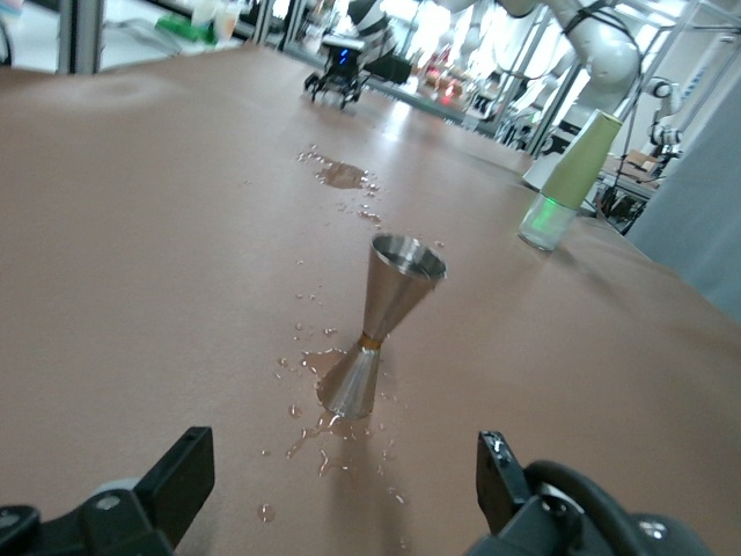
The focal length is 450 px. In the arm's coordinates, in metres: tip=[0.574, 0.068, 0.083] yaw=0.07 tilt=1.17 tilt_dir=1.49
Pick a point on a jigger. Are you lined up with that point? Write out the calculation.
Jigger: pixel (345, 388)
Spot straight below the gripper: below the image
Error right in the image ~ 0.019 m
Error up in the image ~ 0.125 m
Image right, in the arm's axes = (cos(yaw), sin(yaw)) = (cos(0.07), sin(0.07)) = (0.998, 0.070)
Image up, in the arm's axes = (-sin(yaw), cos(yaw)) = (-0.070, 0.998)
Move = error right * image right + error up * image up = 0.019 * (0.998, 0.070) + 0.125 * (-0.070, 0.998) = (0.010, 0.126) m
Goal = tip + move = (0.574, 0.068) + (0.010, 0.126) = (0.584, 0.194) m
Distance to move = sqrt(0.010**2 + 0.126**2) = 0.126 m
Lined up (within 0.02 m)? 0.126 >= 0.02, so no
